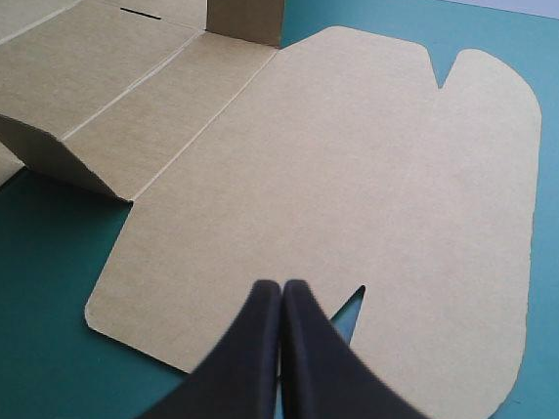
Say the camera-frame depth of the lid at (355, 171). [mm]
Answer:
399 millimetres
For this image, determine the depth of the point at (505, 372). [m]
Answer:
0.290 metres
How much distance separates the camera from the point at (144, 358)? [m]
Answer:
0.278 metres
